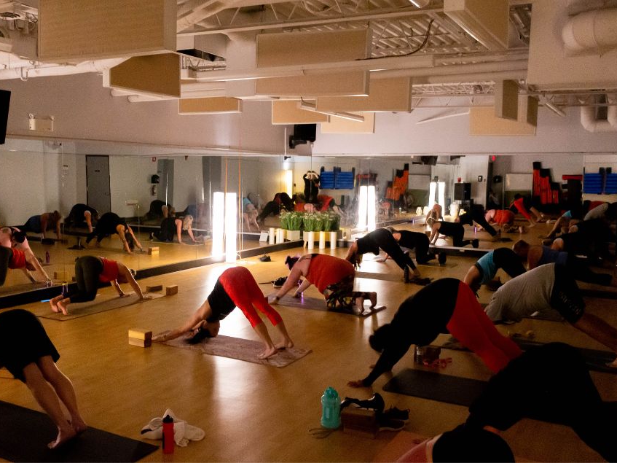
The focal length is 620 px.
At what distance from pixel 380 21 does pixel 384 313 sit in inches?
130

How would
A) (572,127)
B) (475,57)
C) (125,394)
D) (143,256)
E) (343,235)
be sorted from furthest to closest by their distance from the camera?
(343,235) → (572,127) → (143,256) → (475,57) → (125,394)

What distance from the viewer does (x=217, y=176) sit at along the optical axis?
1086 centimetres

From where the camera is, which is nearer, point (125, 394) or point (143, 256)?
point (125, 394)

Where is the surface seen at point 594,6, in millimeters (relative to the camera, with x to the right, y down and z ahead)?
(1967, -1553, 4360)

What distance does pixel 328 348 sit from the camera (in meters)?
5.83

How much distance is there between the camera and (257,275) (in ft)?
31.9

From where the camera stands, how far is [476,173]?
12.3 metres

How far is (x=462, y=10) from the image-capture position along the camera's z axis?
10.6ft

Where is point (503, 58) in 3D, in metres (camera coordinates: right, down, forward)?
(2.09, -1.85, 6.74)

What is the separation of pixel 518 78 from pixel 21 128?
584 centimetres

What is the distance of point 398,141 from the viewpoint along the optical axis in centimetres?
1287

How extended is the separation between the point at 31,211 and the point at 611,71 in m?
6.54

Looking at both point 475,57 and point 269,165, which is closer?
point 475,57

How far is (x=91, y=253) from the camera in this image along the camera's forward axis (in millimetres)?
8537

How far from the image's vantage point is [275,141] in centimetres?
1301

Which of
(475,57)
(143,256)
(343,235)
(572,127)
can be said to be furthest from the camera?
(343,235)

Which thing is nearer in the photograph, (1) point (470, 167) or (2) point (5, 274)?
(2) point (5, 274)

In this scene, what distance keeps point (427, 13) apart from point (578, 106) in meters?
7.04

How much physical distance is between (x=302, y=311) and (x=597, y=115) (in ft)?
23.9

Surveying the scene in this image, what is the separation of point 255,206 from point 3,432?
28.7 feet

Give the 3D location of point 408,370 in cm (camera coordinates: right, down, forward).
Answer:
(83, 116, 520)

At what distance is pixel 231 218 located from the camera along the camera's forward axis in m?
11.0
